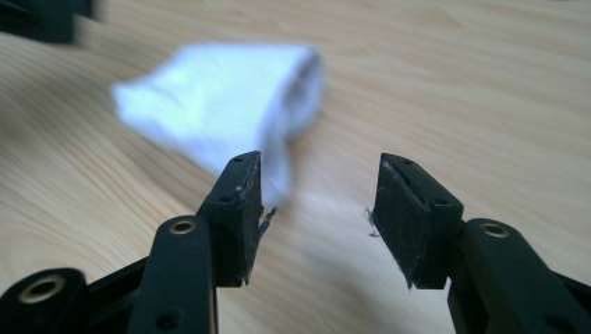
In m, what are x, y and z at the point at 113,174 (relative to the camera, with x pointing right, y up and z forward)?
(-0.105, -0.005, 0.174)

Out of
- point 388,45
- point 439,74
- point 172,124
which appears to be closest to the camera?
point 172,124

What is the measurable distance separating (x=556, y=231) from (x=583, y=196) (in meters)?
0.03

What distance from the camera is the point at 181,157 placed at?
6.94 inches

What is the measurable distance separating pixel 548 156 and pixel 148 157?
21.9 centimetres

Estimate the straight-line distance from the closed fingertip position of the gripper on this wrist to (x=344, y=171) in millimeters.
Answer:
52

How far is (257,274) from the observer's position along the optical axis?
135mm

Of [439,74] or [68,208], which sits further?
[439,74]

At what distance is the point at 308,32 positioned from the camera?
0.24 meters

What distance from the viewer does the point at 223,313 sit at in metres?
0.13

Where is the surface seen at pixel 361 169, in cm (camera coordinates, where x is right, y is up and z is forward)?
(3.5, -0.1, 16.1)

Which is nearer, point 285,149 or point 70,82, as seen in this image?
point 285,149

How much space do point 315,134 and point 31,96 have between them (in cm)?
21.4

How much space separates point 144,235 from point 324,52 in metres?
0.17

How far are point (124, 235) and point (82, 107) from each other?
0.12 meters

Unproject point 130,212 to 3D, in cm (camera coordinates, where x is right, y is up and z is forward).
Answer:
(-8.7, -2.4, 15.9)

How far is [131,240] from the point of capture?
0.15 m

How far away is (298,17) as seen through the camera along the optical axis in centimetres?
25.1

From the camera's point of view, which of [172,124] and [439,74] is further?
[439,74]

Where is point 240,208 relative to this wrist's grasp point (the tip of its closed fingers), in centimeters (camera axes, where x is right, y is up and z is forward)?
(-2.2, -0.3, -4.1)

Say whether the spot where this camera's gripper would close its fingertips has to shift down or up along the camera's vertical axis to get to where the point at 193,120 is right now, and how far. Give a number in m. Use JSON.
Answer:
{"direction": "up", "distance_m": 0.029}

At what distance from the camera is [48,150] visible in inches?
7.47

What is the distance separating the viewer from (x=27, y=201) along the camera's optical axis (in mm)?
169

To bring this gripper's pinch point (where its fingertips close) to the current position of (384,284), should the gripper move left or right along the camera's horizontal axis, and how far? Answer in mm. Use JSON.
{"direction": "right", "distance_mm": 29}

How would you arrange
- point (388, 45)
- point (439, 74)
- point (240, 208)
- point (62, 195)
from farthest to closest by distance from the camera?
point (388, 45)
point (439, 74)
point (62, 195)
point (240, 208)

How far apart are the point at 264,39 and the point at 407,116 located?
0.421 feet

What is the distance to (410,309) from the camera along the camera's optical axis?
0.398 ft
